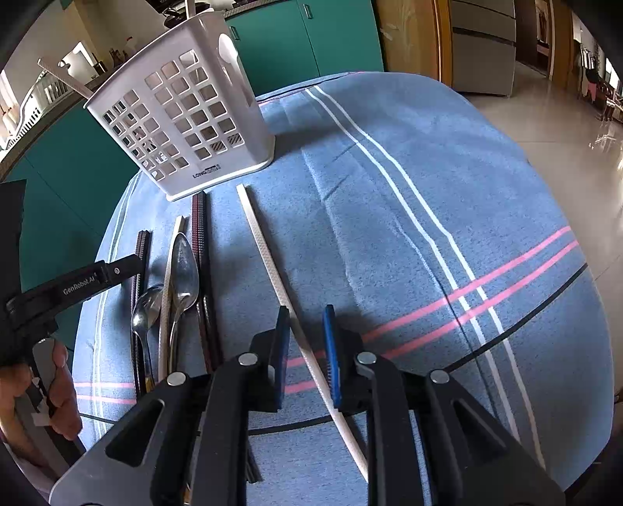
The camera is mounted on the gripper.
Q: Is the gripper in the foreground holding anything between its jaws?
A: No, its jaws are open and not gripping anything.
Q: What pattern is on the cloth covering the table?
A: It has white, pink and black stripes on a blue background.
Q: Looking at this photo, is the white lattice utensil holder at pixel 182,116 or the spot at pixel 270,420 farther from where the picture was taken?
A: white lattice utensil holder at pixel 182,116
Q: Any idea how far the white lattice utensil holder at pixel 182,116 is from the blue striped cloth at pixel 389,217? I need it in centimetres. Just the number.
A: 18.4
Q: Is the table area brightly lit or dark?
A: Brightly lit
